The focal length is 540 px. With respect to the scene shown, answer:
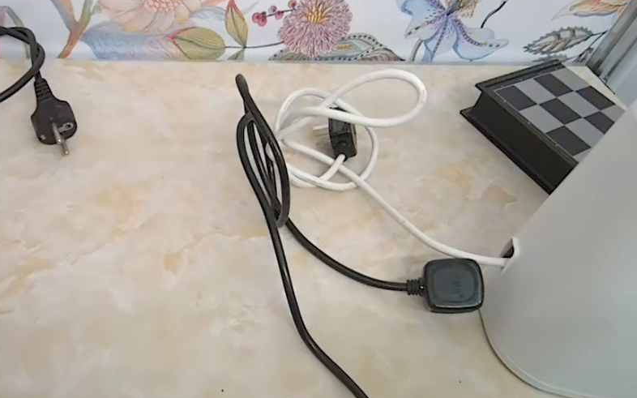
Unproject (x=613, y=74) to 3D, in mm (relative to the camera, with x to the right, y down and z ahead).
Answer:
(424, -170, 908)

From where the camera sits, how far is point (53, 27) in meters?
0.55

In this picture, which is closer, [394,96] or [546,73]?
[394,96]

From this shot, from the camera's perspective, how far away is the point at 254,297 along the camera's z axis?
1.398ft

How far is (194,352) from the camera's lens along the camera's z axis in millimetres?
378

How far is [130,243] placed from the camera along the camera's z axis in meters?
0.42

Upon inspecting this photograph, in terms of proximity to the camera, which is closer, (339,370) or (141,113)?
(339,370)

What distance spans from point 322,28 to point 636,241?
1.398 feet

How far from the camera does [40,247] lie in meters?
0.39

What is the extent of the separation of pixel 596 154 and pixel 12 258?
419mm

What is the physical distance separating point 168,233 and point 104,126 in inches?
5.37

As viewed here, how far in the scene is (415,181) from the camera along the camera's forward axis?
0.58m

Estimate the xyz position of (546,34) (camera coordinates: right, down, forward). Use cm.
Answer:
(30.7, -21.3, 84.2)

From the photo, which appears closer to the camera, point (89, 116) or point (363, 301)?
point (363, 301)

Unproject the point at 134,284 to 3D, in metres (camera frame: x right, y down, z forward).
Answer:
(-0.142, 0.062, 0.397)

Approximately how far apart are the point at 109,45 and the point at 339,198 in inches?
12.01

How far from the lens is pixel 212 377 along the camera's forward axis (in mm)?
370

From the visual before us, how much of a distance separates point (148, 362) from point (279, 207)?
0.585 ft

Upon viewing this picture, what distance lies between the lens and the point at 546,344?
1.428 ft

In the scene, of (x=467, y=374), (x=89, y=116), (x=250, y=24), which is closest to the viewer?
(x=467, y=374)

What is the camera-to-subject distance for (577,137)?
64.8cm

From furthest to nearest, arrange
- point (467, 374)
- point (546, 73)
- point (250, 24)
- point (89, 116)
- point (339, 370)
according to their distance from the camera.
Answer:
point (546, 73) → point (250, 24) → point (89, 116) → point (467, 374) → point (339, 370)

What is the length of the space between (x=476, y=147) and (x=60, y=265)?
0.46 meters
